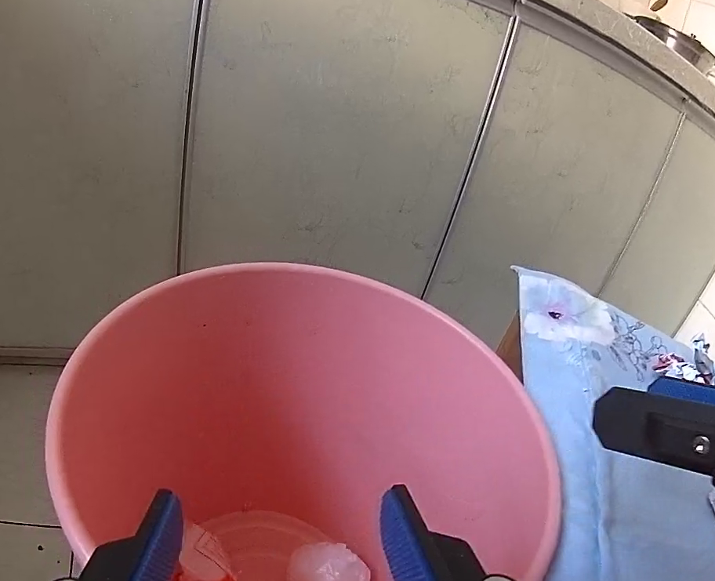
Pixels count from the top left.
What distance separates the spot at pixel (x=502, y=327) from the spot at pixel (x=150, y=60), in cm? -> roughly 75.1 cm
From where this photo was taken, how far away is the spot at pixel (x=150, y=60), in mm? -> I'd say 504 mm.
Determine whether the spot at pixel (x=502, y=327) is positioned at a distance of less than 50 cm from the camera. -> nope
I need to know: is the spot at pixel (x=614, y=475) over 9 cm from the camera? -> yep
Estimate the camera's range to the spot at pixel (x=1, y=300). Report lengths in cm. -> It's 61.7 cm away.
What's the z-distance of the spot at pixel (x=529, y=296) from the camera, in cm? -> It's about 34.7 cm away.
